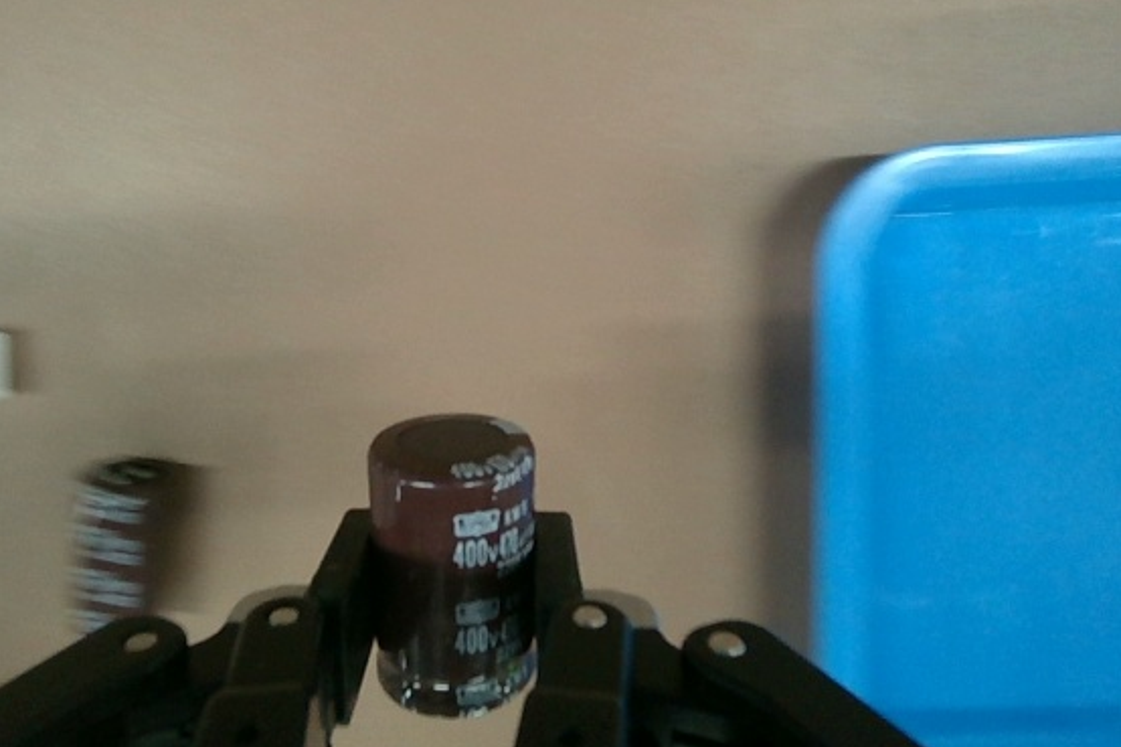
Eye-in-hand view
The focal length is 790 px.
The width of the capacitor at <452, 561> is 0.027 m.
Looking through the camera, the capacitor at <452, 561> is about 0.130 m away.
